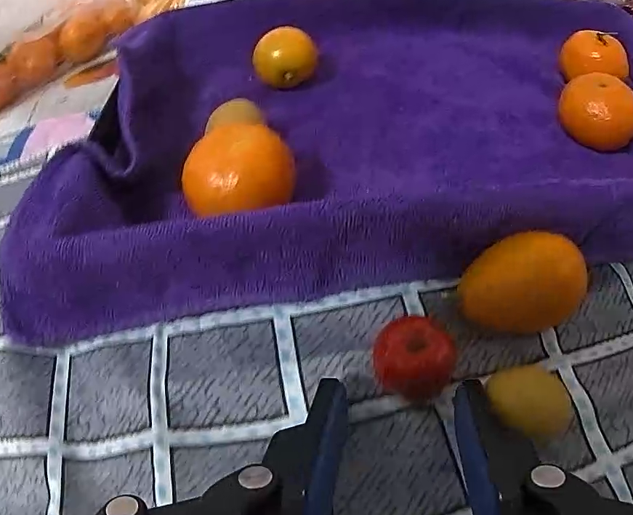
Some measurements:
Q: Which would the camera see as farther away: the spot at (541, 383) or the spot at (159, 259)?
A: spot at (159, 259)
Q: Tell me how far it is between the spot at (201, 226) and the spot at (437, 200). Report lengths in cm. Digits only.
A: 6.7
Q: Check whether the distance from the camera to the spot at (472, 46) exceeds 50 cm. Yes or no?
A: No.
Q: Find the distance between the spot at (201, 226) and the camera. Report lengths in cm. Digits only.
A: 12.4
